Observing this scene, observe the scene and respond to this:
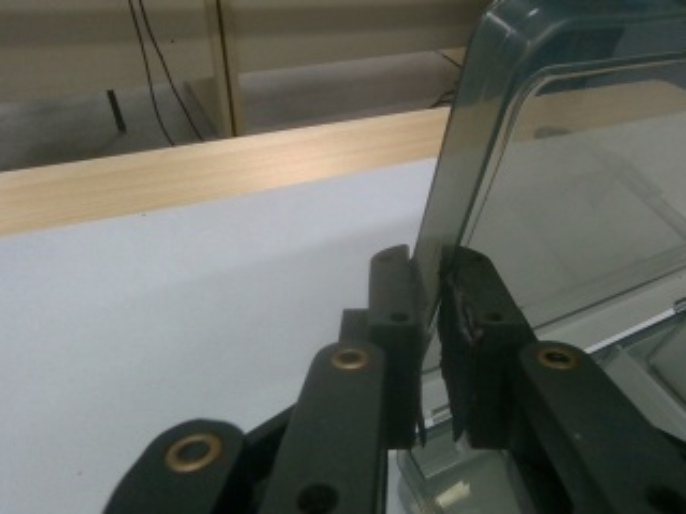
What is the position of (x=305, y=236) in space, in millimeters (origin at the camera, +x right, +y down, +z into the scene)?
(-21, -12, 275)

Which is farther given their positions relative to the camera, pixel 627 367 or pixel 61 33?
pixel 61 33

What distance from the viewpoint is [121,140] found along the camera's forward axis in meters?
1.563

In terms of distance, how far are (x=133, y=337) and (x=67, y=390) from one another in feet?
0.107

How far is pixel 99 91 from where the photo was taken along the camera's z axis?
4.154ft

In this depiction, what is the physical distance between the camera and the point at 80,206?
12.54 inches

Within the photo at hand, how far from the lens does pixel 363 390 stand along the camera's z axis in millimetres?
64

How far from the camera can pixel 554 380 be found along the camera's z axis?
63 millimetres

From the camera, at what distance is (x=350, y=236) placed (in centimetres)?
27.7

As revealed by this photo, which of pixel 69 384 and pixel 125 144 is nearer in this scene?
pixel 69 384

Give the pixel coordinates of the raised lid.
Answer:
(622, 161)

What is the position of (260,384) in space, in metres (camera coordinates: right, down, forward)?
(-0.036, 0.056, 0.207)

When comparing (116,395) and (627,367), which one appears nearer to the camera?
(627,367)

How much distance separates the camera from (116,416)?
195 millimetres

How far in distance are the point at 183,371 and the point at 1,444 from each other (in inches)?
2.63

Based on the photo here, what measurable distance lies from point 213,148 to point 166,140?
131.8cm

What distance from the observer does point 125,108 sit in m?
1.702

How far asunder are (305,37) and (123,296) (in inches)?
52.85
